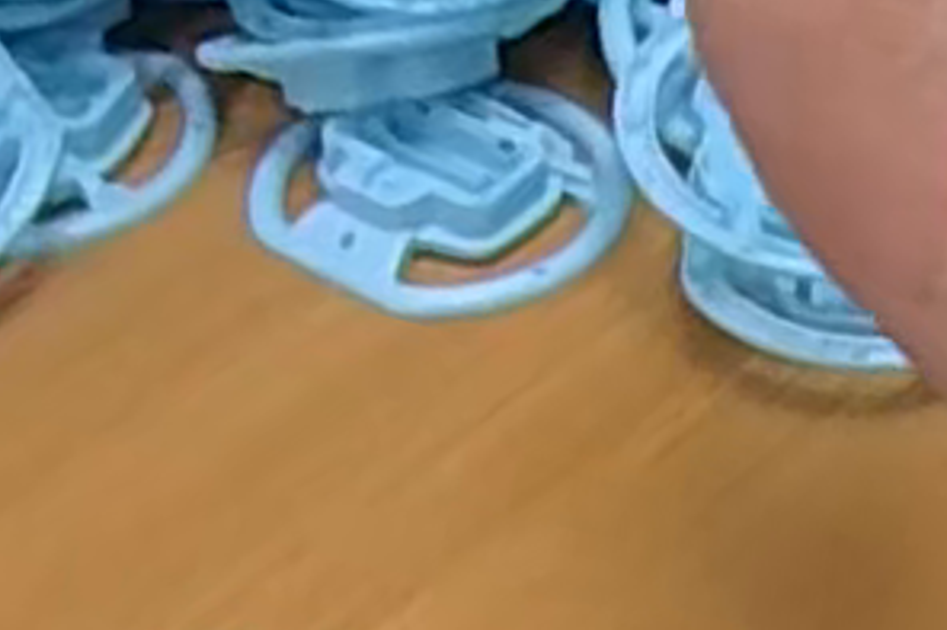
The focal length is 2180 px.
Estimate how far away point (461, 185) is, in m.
0.590
